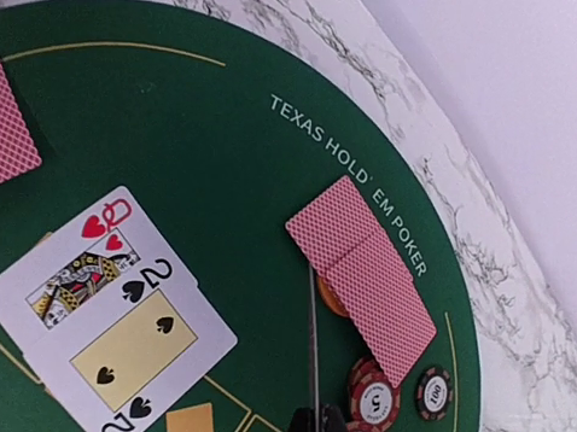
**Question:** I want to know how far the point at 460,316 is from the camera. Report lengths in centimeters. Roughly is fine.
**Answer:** Roughly 30cm.

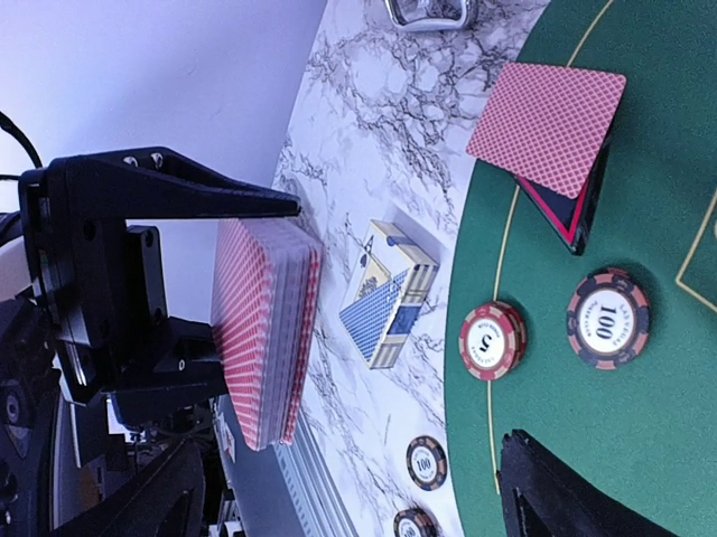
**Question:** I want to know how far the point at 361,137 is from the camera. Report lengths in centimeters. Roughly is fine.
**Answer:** Roughly 35cm.

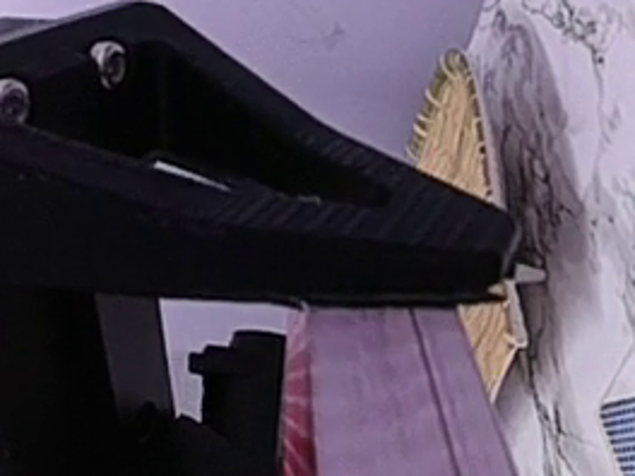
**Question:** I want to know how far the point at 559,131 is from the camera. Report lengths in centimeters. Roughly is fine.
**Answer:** Roughly 37cm.

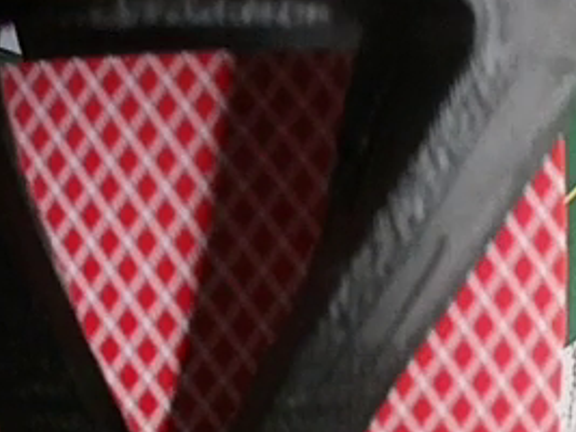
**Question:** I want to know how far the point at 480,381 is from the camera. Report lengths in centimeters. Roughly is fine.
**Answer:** Roughly 7cm.

